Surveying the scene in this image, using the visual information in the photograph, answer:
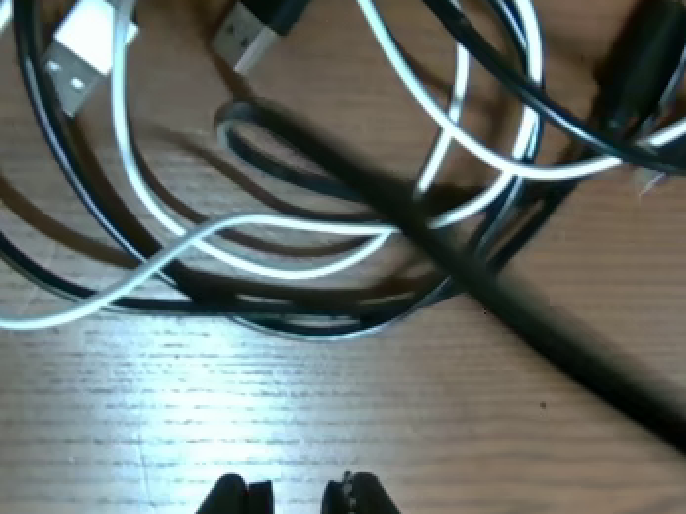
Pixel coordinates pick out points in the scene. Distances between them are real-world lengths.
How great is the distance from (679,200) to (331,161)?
0.366 feet

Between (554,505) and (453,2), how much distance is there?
0.185m

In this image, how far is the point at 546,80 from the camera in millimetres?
178

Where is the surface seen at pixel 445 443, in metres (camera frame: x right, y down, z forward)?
(0.035, 0.064, 0.219)

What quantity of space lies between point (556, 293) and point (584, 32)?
7.7 centimetres

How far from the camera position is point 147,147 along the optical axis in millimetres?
158

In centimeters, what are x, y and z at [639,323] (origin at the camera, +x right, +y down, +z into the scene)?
(9.8, 2.2, 21.9)

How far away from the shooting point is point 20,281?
162 millimetres

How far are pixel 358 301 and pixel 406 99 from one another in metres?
0.058

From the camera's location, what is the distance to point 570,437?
0.232 meters

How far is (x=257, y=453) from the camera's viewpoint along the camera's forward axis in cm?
20.2

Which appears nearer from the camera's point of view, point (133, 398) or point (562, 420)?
point (133, 398)

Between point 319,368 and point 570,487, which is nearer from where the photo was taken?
point 319,368

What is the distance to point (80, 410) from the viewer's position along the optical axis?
0.180m

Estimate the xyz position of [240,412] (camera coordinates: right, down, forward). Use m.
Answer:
(-0.032, 0.048, 0.194)

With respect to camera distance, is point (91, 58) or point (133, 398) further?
point (133, 398)

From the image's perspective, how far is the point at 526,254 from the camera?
7.78 inches

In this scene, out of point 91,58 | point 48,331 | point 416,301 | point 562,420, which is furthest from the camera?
point 562,420

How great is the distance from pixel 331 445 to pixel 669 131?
0.449 ft

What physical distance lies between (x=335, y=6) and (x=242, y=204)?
5.4 centimetres

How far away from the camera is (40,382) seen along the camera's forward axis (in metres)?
0.174

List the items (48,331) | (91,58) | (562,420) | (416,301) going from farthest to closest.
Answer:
(562,420) → (416,301) → (48,331) → (91,58)

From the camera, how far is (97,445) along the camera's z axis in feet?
0.610
